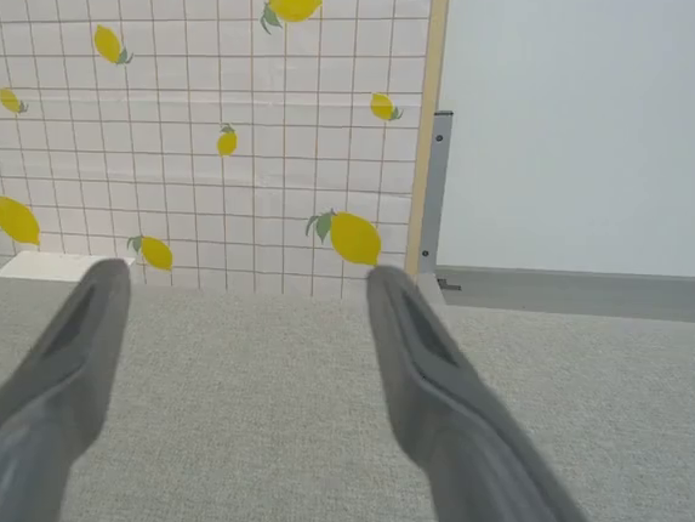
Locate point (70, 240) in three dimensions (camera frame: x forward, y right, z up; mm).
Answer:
(991, -488, 32)

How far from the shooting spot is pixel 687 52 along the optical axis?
1.030 meters

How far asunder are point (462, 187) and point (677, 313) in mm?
454

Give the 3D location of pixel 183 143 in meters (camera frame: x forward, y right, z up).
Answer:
(0.912, -0.258, 0.185)

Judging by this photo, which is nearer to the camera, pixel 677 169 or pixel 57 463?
pixel 57 463

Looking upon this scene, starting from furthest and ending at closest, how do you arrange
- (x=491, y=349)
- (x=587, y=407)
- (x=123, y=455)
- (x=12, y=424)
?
(x=491, y=349) > (x=587, y=407) > (x=123, y=455) > (x=12, y=424)

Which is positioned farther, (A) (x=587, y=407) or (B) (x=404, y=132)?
(B) (x=404, y=132)

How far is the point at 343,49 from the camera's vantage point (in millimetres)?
852

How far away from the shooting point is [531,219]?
45.35 inches

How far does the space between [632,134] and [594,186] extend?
102mm

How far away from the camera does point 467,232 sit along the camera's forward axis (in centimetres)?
116.6

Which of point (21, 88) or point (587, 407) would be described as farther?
point (21, 88)

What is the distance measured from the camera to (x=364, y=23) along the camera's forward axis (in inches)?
32.99

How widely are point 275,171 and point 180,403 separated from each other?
63.9 centimetres

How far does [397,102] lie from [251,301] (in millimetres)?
516

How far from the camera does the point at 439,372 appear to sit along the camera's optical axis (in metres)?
0.086

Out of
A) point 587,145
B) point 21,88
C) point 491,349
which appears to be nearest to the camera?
point 491,349

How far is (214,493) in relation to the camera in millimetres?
277

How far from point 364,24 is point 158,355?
0.626 meters

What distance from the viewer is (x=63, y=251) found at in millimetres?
1000

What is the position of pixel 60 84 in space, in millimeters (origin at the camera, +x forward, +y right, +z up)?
(869, -453, 280)

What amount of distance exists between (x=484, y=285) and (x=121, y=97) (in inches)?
29.56

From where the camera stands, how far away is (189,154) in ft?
3.016
